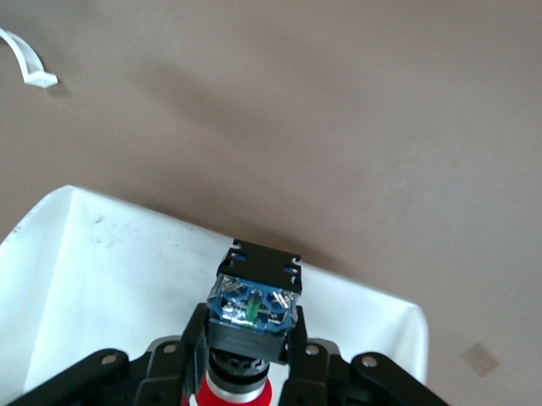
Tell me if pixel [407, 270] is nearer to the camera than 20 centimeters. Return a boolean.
False
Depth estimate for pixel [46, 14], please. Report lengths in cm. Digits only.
39.7
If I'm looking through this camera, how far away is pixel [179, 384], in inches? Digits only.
3.7
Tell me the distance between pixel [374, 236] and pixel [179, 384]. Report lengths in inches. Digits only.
11.0
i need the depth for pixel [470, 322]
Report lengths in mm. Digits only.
327
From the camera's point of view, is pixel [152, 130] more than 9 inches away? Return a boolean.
True
